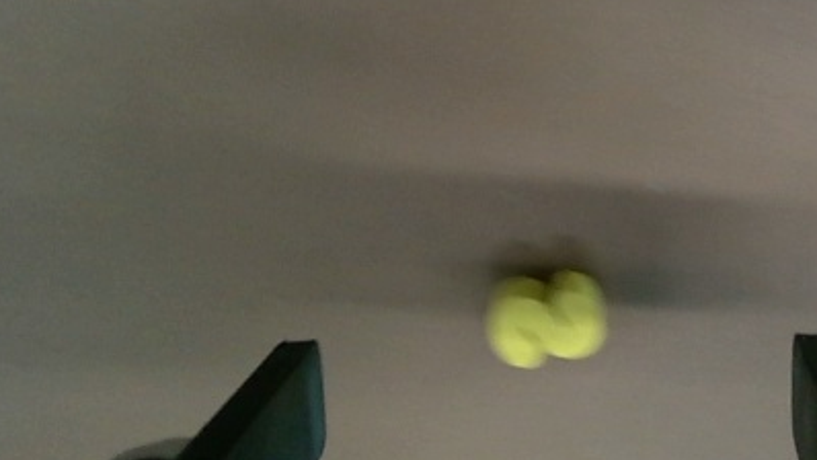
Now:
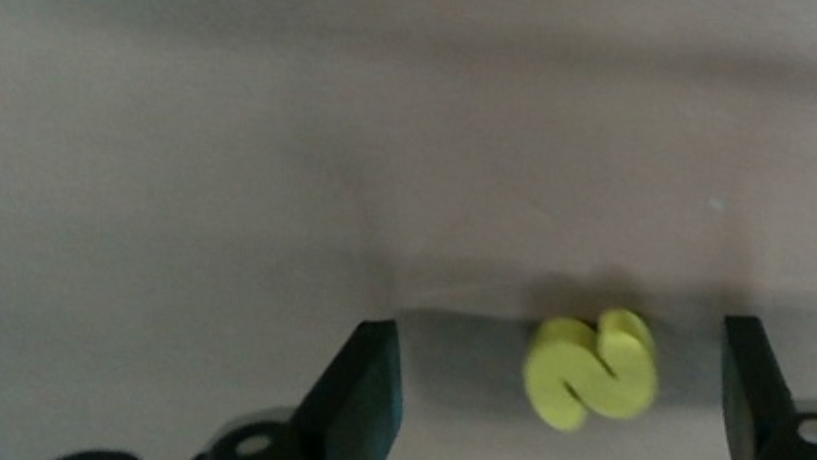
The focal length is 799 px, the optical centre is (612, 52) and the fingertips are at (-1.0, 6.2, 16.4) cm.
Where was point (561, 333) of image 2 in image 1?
[515, 290]
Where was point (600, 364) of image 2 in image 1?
[555, 315]
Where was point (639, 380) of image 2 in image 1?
[592, 329]
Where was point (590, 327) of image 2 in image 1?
[543, 282]
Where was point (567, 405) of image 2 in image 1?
[523, 348]
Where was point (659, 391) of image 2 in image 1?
[609, 334]
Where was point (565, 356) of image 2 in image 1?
[521, 309]
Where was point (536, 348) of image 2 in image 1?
[493, 302]
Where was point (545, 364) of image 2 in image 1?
[502, 315]
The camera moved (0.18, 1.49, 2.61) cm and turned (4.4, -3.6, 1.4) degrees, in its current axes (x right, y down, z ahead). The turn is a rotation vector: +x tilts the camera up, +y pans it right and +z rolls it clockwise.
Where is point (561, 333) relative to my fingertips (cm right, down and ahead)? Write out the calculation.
In image 1: (515, 290)
Lens distortion: small
Without the rotation = (515, 290) rotated by (-4.4, 3.6, -1.4) degrees = (570, 359)
Parallax in y = 359 - 333 = 26 px
Pixels from centre = 359 - 52 = 307 px
Depth = (focal length × move down - pixels from centre × move ahead) / parallax = (799 × 1.49 - 307 × 2.61) / 26 = (1190.51 - 801.27) / 26 = 389.24 / 26 = 15.0 cm
Right of the camera = (x - centre x) × depth / focal length = (561 - 612) × 15.0 / 799 = -1.0 cm
Down from the camera = (y - centre y) × depth / focal length = (333 - 52) × 15.0 / 799 = 5.3 cm
From the fingertips = (right, down, depth) - fingertips = (-1.0, 5.3, 15.0) - (-1.0, 6.2, 16.4) = (0.0, -0.9, -1.4) cm
Between the fingers? maybe
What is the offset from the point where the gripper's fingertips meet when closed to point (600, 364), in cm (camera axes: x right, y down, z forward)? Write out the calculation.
In image 1: (555, 315)
Lens distortion: small
Without the rotation = (555, 315) rotated by (-4.4, 3.6, -1.4) degrees = (612, 385)
Parallax in y = 385 - 364 = 21 px
Pixels from centre = 385 - 52 = 333 px
Depth = (focal length × move down - pixels from centre × move ahead) / parallax = (799 × 1.49 - 333 × 2.61) / 21 = (1190.51 - 869.13) / 21 = 321.38 / 21 = 15.3 cm
Right of the camera = (x - centre x) × depth / focal length = (600 - 612) × 15.3 / 799 = -0.2 cm
Down from the camera = (y - centre y) × depth / focal length = (364 - 52) × 15.3 / 799 = 6.0 cm
From the fingertips = (right, down, depth) - fingertips = (-0.2, 6.0, 15.3) - (-1.0, 6.2, 16.4) = (0.8, -0.2, -1.1) cm
Between the fingers? yes
